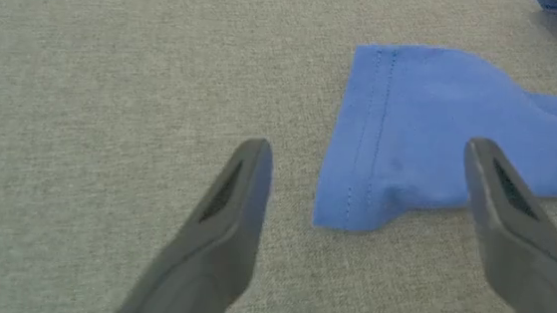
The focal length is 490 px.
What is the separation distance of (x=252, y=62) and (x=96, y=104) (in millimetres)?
67

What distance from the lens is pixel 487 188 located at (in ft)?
0.28

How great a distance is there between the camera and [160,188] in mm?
194

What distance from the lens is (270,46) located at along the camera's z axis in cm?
24.6

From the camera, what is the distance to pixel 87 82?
0.750ft

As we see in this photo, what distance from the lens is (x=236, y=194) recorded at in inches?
3.60

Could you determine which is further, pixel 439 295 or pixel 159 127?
pixel 159 127

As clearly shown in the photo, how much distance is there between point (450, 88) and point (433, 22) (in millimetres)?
79

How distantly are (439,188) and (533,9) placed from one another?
18.1cm

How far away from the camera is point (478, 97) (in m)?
0.20

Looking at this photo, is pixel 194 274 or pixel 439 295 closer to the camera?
pixel 194 274

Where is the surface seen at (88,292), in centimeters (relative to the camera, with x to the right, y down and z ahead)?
(-5.7, 4.1, 17.2)

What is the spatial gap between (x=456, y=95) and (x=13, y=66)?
0.19 metres

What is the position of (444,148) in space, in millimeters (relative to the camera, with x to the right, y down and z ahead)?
(64, -2, 187)

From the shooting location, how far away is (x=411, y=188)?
17.3 centimetres

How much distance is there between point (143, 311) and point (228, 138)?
0.14 meters

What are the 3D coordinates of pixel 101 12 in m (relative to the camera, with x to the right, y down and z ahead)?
(-0.089, -0.073, 0.264)

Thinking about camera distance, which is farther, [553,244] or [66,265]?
[66,265]

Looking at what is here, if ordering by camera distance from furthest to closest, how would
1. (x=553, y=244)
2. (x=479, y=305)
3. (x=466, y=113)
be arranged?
(x=466, y=113) > (x=479, y=305) > (x=553, y=244)

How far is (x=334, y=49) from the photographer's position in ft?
0.81

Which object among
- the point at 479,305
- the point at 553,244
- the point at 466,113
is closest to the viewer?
the point at 553,244

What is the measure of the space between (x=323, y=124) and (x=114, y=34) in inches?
4.48

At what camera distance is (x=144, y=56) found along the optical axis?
24.1 centimetres
